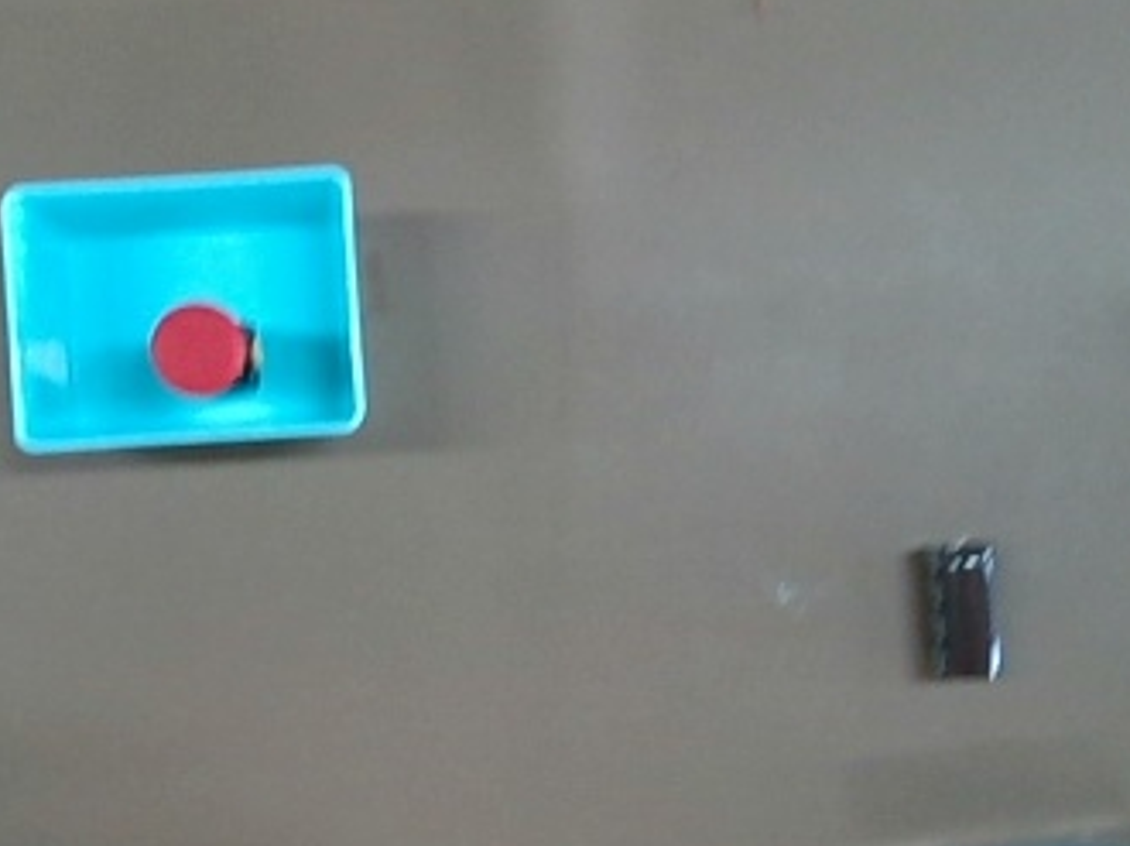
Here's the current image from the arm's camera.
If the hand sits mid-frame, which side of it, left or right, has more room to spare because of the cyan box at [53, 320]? right
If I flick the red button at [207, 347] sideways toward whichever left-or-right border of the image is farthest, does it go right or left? right
